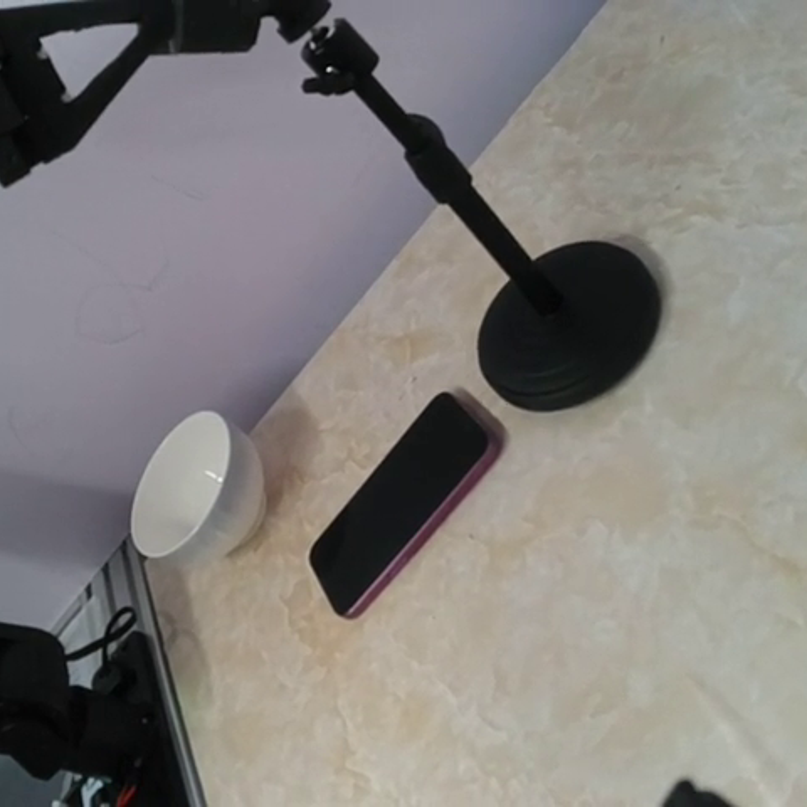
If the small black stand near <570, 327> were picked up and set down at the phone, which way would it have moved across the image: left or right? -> left
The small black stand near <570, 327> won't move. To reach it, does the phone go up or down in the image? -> up
